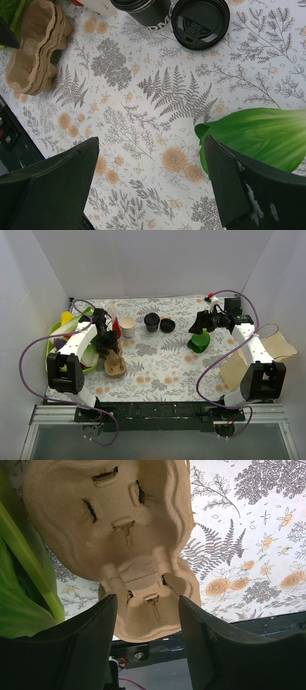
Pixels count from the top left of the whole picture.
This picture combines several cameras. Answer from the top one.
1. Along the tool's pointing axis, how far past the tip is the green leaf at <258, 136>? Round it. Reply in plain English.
5 centimetres.
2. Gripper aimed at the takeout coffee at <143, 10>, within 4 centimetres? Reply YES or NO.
YES
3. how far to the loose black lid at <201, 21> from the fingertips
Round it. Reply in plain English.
Roughly 25 centimetres.
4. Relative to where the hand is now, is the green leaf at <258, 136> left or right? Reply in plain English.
Pretty sure it's right.
